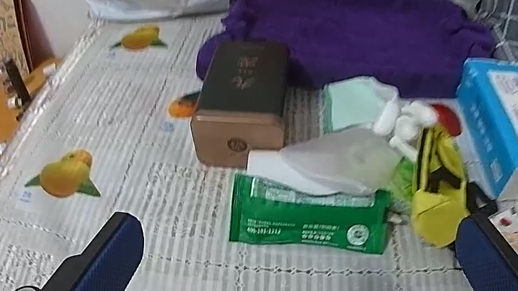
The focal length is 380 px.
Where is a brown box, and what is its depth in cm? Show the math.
Location: (237, 118)
Opposite edges: (197, 102), (284, 106)
Size in the image = √((284 - 197)² + (106 - 102)²) = 87 px
Actual size ≈ 7.6 cm
Depth = focal length · actual size / size in the image = 380 · 7.6 / 87 = 33.2 cm
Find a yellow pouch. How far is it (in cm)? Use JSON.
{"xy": [440, 174], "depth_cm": 28.2}
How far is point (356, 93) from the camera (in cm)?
40.0
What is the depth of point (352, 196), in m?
0.29
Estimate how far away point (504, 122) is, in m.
0.33
